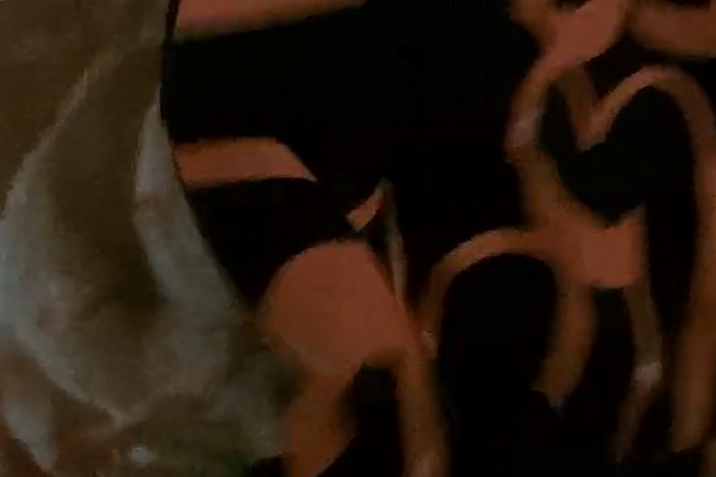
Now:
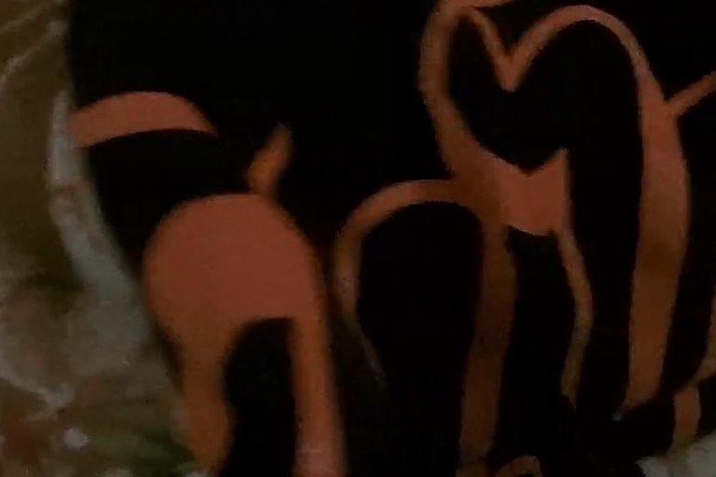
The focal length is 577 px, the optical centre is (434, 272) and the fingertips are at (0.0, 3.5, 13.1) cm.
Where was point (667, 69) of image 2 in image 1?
out of view
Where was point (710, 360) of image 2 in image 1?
out of view
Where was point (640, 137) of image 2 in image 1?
[699, 200]
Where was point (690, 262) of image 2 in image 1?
out of view
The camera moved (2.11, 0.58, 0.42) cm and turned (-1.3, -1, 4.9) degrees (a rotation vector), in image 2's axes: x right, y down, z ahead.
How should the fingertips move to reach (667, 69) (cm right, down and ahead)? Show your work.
In image 1: out of view, so can't triangulate
Depth by eye ≈ 14.4 cm
Right of the camera ≈ 6.5 cm
Down from the camera ≈ -5.7 cm
From the fingertips = (right, down, depth) - fingertips = (6.5, -5.7, 14.4) - (0.0, 3.5, 13.1) = (6.5, -9.2, 1.3) cm
Between the fingers? no
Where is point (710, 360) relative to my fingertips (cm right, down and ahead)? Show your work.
In image 1: out of view, so can't triangulate
Depth by eye ≈ 15.1 cm
Right of the camera ≈ 7.9 cm
Down from the camera ≈ 2.5 cm
From the fingertips = (right, down, depth) - fingertips = (7.9, 2.5, 15.1) - (0.0, 3.5, 13.1) = (7.9, -1.0, 2.0) cm
Between the fingers? no
